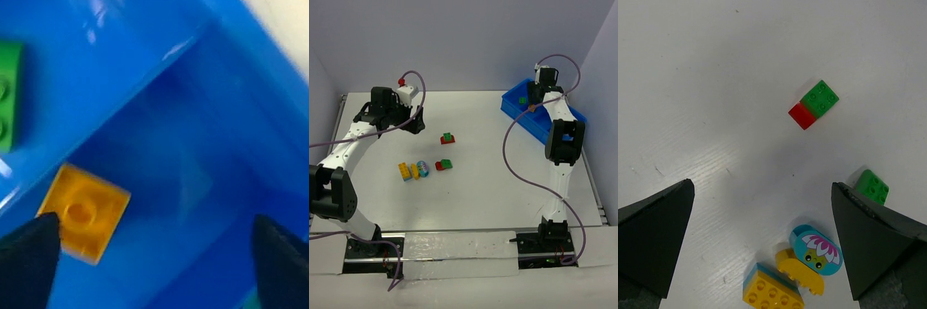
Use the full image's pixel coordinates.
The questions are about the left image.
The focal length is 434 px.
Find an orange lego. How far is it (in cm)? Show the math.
Position in the image: (83, 211)
Endpoints: (45, 196), (115, 231)
Span in pixels = sqrt((115 - 45)^2 + (231 - 196)^2) = 78 px
Actual span: about 3.2 cm
Distance from the camera = focal length * actual span / span in pixels = 434 * 3.2 / 78 = 17.8 cm
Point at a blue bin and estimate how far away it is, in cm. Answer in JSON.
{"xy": [171, 31], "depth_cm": 16.6}
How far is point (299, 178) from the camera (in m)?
0.175
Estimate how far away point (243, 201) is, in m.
0.218
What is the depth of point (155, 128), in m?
0.206
